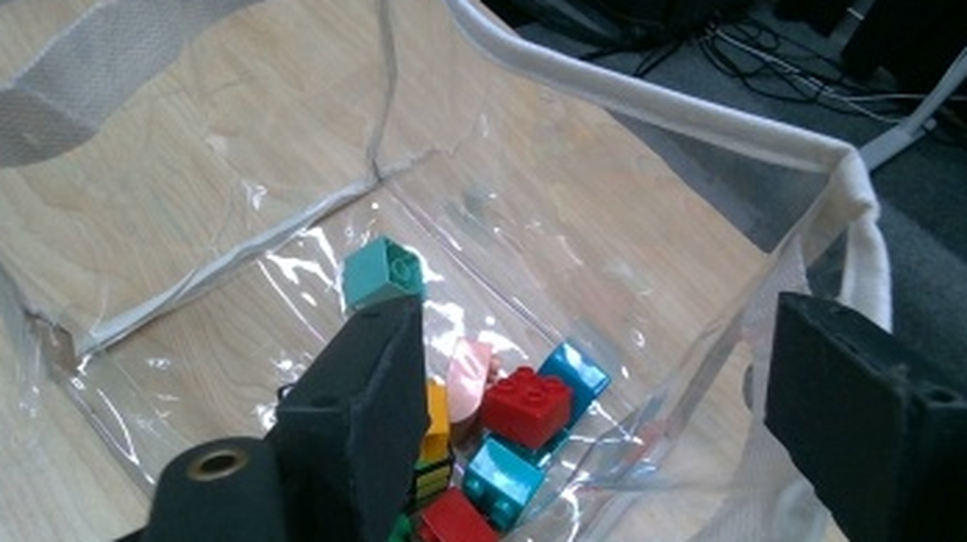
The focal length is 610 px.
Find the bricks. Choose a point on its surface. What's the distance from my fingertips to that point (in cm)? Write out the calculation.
Where the fingertips would meet: at (594, 327), depth: about 11.2 cm
Bricks: at (523, 407), depth: about 27.7 cm
Forward = object depth - fingertip depth = 27.7 - 11.2 = 16.5 cm
Right of the fingertips: about -1.9 cm
Down from the fingertips: about 4.6 cm
Distance = sqrt(forward^2 + right^2 + down^2) = sqrt(16.5^2 + (-1.9)^2 + 4.6^2) = 17.2 cm
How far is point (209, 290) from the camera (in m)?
0.320
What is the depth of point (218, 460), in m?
0.065
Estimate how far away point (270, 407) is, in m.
0.294
